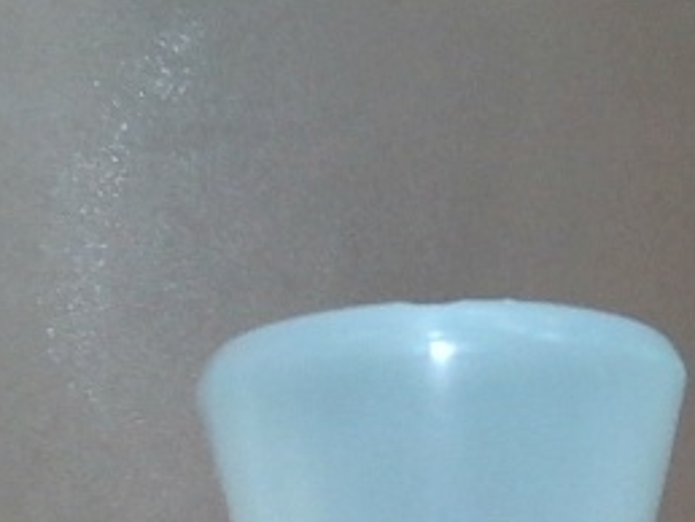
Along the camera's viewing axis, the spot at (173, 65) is 34.9 cm out.
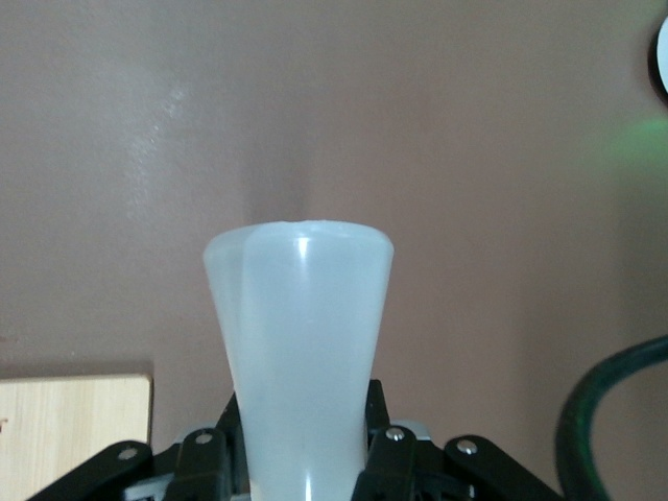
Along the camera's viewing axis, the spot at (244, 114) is 34.5 cm out.
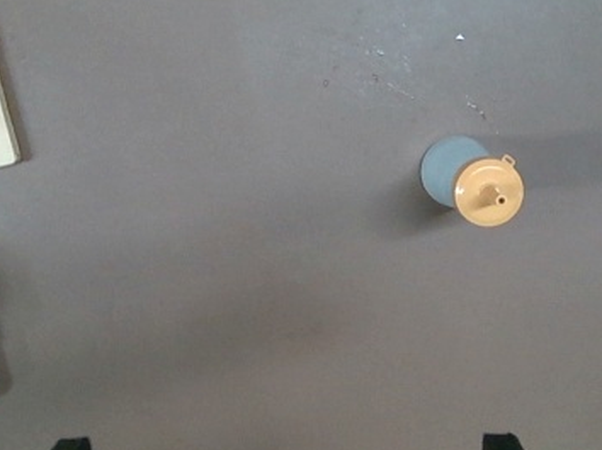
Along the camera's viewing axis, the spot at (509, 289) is 67.3 cm out.
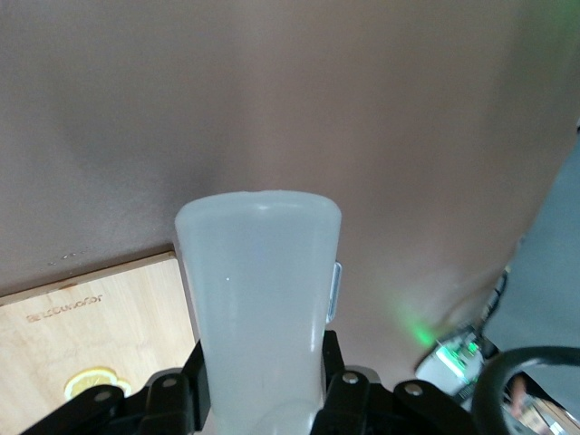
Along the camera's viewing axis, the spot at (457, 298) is 91.8 cm out.
